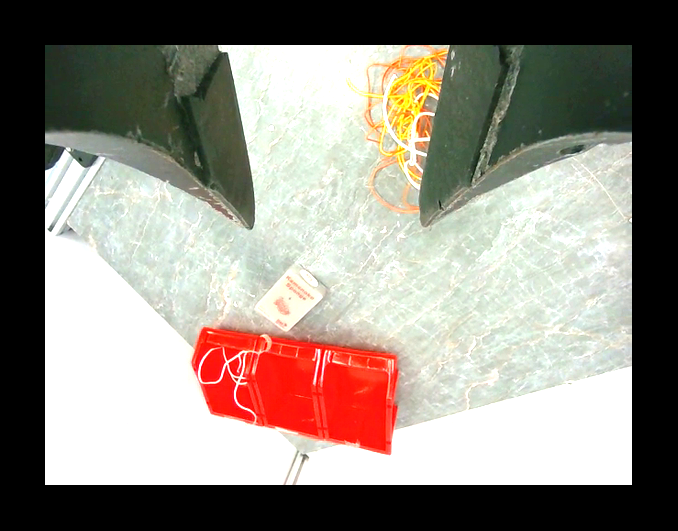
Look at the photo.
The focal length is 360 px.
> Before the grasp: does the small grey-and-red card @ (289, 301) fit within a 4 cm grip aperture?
no
